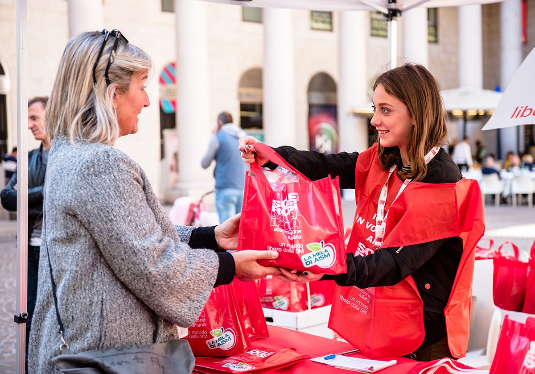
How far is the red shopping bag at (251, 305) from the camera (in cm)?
260.9
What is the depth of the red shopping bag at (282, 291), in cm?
336.5
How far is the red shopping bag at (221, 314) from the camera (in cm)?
234.4
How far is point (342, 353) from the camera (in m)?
2.285
